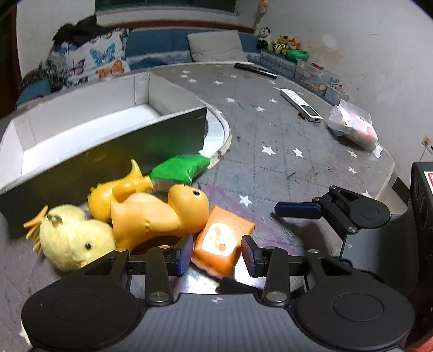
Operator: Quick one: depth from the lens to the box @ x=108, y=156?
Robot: 18.0 cm
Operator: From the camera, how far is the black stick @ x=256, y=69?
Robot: 62.9 cm
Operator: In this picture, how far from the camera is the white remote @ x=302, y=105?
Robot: 45.5 cm
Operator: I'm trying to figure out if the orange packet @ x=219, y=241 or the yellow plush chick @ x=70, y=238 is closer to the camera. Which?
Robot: the yellow plush chick
